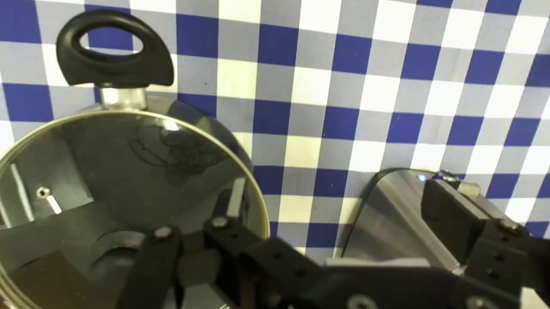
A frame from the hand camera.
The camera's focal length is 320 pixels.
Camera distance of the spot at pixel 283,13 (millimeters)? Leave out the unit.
335
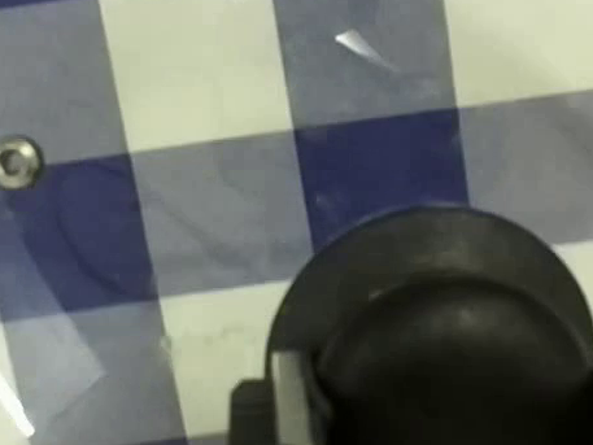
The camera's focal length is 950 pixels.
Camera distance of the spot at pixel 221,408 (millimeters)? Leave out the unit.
263
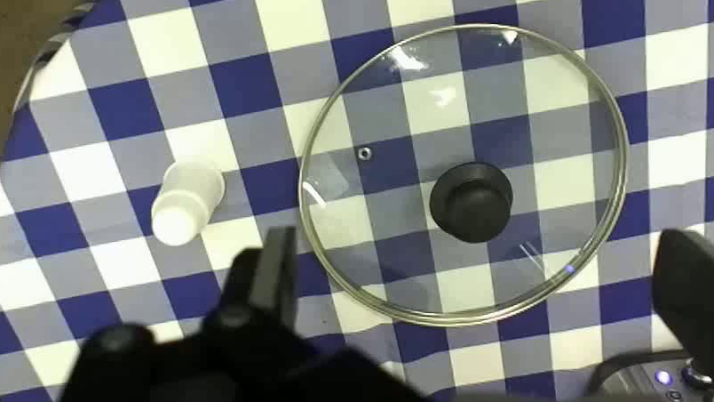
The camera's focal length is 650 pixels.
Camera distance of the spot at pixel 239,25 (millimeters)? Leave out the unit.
445
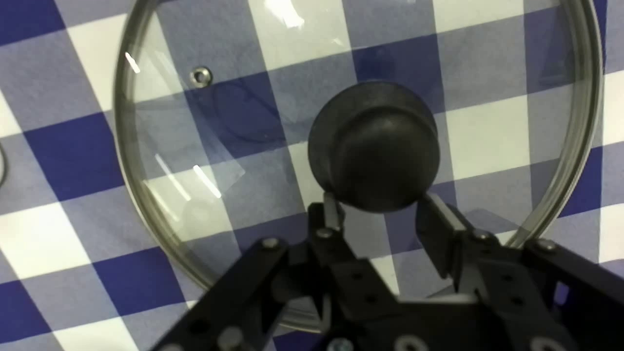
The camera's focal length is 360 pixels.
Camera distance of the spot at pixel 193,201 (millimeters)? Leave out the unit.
203
